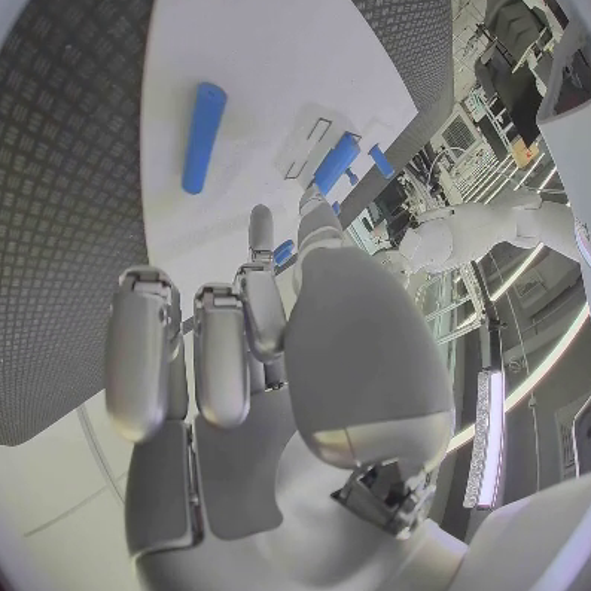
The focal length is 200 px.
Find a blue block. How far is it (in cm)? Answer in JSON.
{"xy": [210, 101], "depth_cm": 7.0}
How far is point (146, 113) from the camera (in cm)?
6.3
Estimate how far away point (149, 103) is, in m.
0.061
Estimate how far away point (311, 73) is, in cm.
10.6
